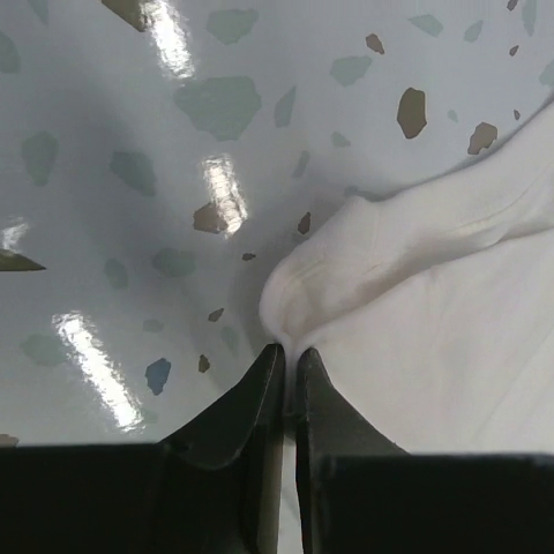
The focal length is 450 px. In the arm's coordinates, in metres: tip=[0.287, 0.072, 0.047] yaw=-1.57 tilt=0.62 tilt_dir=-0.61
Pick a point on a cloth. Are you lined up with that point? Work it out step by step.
Cloth: at (489, 311)
Spot straight below the gripper: (261, 314)
Error right in the picture ≈ 0.114 m
Error up in the picture ≈ -0.016 m
Picture right, in the arm's axes = (cos(yaw), sin(yaw)) = (cos(-1.57), sin(-1.57)) = (0.001, -1.000)
Picture up, in the arm's axes = (-sin(yaw), cos(yaw)) = (1.000, 0.001)
Move = error right * picture right + error up * picture up = 0.114 * (0.001, -1.000) + (-0.016) * (1.000, 0.001) = (-0.016, -0.114) m
Goal = tip + move = (0.287, 0.072) + (-0.016, -0.114) = (0.271, -0.042) m
Distance to move = sqrt((-0.016)^2 + (-0.114)^2) = 0.115 m
Lined up (within 0.02 m)? 0.115 >= 0.02, so no
